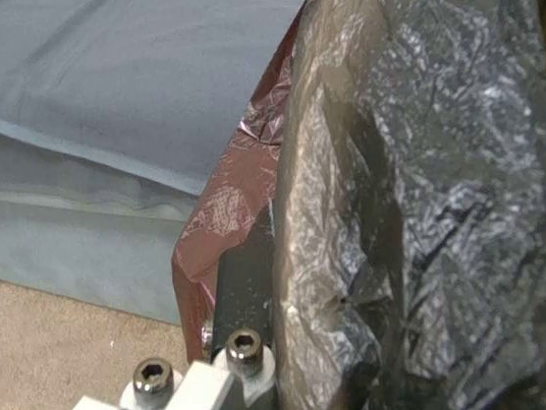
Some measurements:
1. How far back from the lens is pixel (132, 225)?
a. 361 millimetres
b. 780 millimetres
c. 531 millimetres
c
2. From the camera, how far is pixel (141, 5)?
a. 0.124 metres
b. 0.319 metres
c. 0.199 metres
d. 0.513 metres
d
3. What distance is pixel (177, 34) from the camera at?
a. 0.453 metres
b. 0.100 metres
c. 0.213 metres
a
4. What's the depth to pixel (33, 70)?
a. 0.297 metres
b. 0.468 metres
b
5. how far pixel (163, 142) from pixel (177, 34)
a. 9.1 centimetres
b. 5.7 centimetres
a
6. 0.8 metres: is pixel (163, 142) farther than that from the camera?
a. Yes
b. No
b
